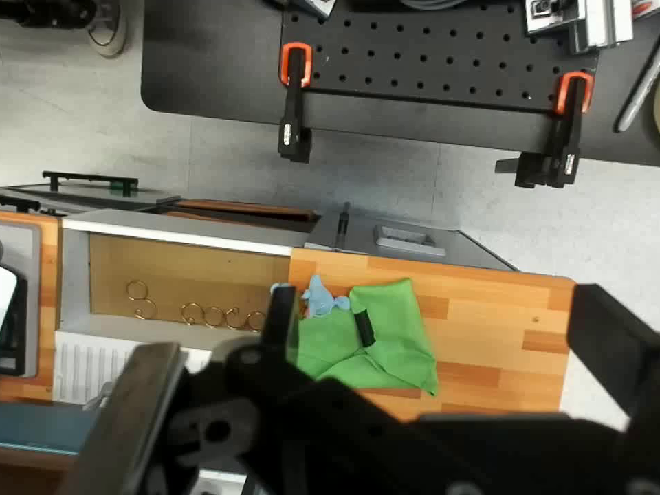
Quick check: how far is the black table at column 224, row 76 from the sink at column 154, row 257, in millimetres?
310 mm
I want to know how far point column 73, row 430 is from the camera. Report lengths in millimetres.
666 mm
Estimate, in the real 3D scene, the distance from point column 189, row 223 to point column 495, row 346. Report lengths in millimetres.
502 mm
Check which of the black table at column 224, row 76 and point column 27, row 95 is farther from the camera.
point column 27, row 95
